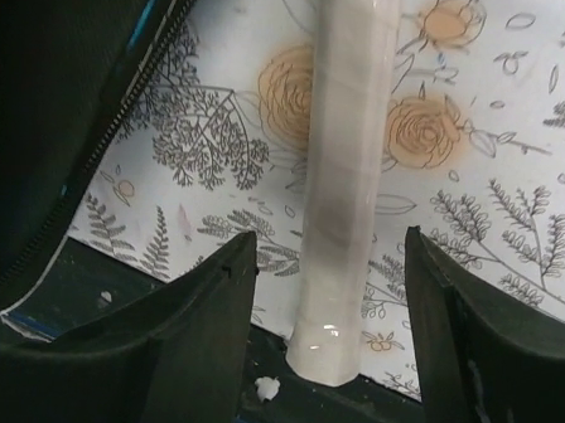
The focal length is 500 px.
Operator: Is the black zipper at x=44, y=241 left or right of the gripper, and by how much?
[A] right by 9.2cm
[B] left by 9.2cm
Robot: [B]
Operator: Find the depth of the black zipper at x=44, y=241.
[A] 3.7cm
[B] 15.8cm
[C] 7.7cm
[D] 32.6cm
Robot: [B]
